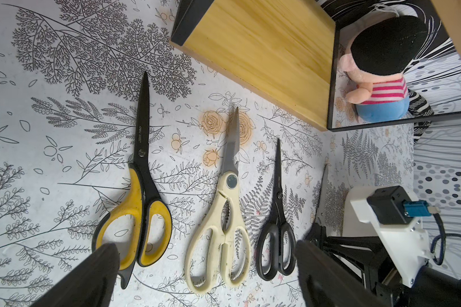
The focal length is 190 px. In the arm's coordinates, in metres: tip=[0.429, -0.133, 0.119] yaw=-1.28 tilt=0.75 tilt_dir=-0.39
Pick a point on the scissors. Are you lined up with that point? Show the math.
Scissors: at (143, 204)
Spot straight below the gripper: (150, 209)
Error right in the image ≈ -0.005 m
Error up in the image ≈ 0.004 m
Image right, in the arm's axes = (cos(yaw), sin(yaw)) = (cos(-1.28), sin(-1.28)) = (0.287, -0.958)
Image up, in the arm's axes = (-sin(yaw), cos(yaw)) = (0.958, 0.287)
Move = error right · image right + error up · image up = -0.005 · (0.287, -0.958) + 0.004 · (0.958, 0.287) = (0.002, 0.006) m
Target = tip + move = (0.429, -0.133) + (0.002, 0.006) = (0.431, -0.127) m
Distance to move = √(0.002² + 0.006²) = 0.006 m
Lined up (within 0.02 m)? 0.006 < 0.02, so yes
